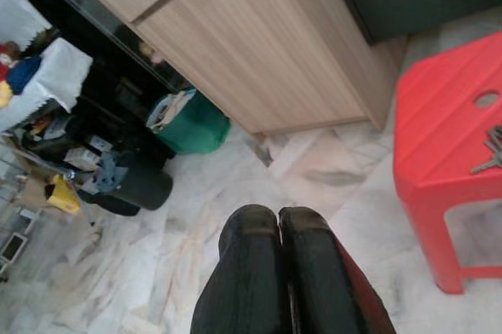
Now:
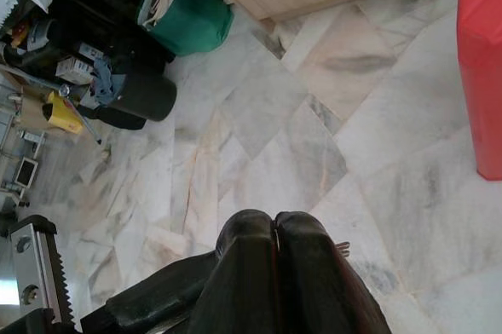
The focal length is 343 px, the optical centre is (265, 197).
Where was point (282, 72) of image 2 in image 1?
[268, 178]
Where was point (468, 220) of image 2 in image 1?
[430, 331]
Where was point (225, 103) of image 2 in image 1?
[215, 200]
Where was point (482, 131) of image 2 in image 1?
[428, 251]
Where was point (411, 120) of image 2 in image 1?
[378, 231]
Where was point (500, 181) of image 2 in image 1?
[457, 295]
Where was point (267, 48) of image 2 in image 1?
[257, 156]
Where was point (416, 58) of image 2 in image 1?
[382, 178]
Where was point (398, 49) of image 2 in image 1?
[368, 169]
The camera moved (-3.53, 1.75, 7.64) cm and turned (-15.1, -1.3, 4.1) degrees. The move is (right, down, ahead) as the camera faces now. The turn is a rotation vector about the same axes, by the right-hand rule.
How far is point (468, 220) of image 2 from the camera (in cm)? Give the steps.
In image 1: (430, 331)
Lens distortion: small
Without the rotation = (430, 331) rotated by (15.1, 1.3, -4.1) degrees = (435, 224)
Shift in x = 435 − 468 = -33 px
Pixels from centre = 435 − 265 = 170 px
Depth = (focal length × move right − pixels from centre × move ahead) / shift = (343 × (-3.53) − 170 × 7.64) / (-33) = (-1210.79 − 1298.8) / (-33) = -2509.59 / (-33) = 76.0 cm
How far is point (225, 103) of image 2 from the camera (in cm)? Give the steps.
In image 1: (215, 200)
Lens distortion: small
Without the rotation = (215, 200) rotated by (15.1, 1.3, -4.1) degrees = (219, 111)
Shift in y = 111 − 103 = 8 px, too small to triangulate
Estimated depth ≈ 144.9 cm
